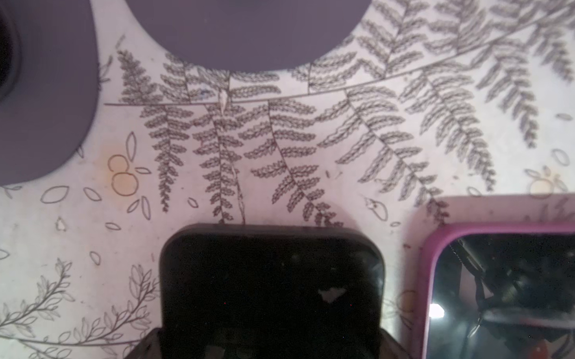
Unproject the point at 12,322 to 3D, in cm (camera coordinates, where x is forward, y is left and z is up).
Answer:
(8.8, 10.2, -4.9)

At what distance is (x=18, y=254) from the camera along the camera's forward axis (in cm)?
8.6

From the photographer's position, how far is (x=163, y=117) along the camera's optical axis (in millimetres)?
85

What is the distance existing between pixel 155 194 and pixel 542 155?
0.129 metres

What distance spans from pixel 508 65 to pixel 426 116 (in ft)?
0.093

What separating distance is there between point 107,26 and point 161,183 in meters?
0.048

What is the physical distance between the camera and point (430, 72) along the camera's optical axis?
0.089 m

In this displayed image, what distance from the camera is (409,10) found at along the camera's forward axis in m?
0.086

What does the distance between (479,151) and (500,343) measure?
0.193 ft

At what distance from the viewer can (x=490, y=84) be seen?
0.091 m

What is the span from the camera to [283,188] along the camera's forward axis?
0.090 meters

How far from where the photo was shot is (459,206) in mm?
94

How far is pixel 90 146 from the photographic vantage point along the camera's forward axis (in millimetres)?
84

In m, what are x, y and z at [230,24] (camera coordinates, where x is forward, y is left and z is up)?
(0.083, 0.018, 0.044)

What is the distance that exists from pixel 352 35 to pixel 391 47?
13mm

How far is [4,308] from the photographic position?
87mm

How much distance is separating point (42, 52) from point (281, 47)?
0.246 ft

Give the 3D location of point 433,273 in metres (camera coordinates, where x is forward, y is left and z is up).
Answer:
(0.085, -0.045, -0.028)
